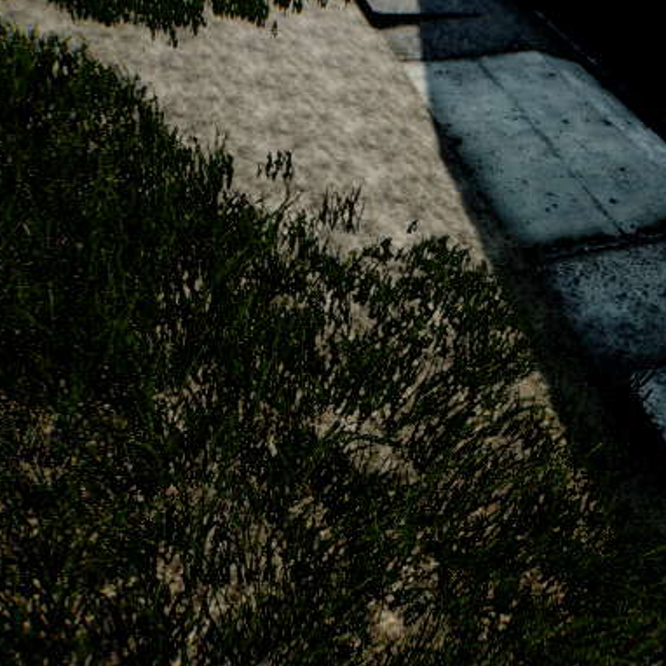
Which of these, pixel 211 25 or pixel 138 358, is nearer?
pixel 138 358

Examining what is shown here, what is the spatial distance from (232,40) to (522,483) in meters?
6.40

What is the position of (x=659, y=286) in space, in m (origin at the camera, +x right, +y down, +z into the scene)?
(3.18, -0.45, 5.02)

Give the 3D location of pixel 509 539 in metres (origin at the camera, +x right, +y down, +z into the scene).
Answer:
(0.93, 1.08, 2.80)

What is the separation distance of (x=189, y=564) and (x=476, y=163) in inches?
215

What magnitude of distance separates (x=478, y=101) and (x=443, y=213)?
2865 mm

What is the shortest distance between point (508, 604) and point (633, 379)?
2012mm

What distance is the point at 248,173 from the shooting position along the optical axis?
203 inches

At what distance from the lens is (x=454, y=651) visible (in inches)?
106

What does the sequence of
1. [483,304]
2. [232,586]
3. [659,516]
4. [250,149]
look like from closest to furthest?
[232,586] → [659,516] → [483,304] → [250,149]

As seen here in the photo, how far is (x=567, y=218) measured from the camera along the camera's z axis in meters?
5.76

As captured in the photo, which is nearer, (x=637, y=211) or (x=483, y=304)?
(x=483, y=304)

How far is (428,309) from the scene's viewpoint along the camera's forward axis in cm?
416

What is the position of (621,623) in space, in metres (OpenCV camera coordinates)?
(1.52, 1.52, 2.75)

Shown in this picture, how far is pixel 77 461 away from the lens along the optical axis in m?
2.70

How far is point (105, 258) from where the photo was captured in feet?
11.9

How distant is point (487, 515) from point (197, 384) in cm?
189

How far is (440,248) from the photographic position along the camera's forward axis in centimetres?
491

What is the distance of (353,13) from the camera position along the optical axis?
932 centimetres

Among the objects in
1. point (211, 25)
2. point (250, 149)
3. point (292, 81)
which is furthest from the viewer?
point (211, 25)

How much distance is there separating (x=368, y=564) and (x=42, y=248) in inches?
94.8

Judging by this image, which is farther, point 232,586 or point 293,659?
point 232,586

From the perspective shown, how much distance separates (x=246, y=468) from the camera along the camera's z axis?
3133mm
